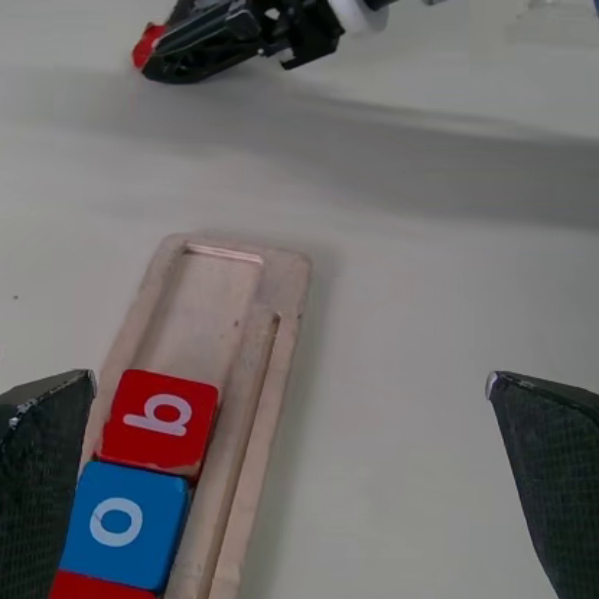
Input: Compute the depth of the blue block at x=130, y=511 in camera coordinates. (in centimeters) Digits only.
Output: 15.5
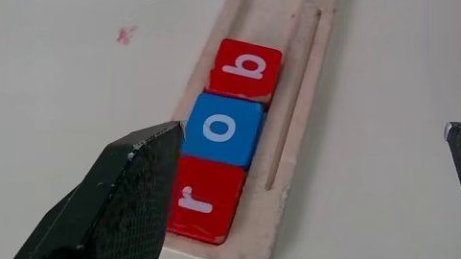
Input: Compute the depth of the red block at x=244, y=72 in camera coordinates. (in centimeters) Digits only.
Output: 17.8
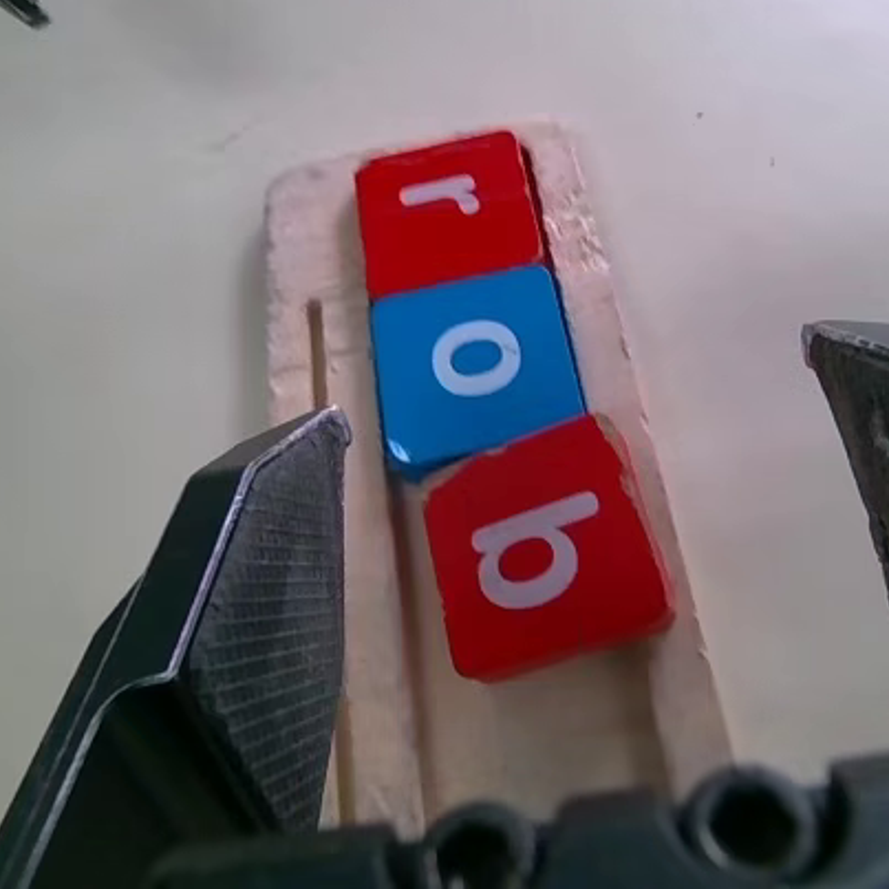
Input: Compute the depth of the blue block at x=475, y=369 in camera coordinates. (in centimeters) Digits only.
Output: 13.7
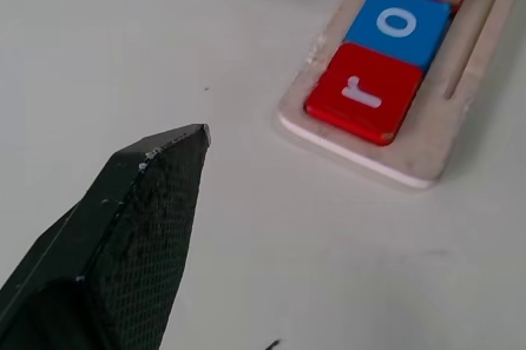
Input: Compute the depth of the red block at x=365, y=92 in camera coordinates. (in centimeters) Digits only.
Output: 15.9
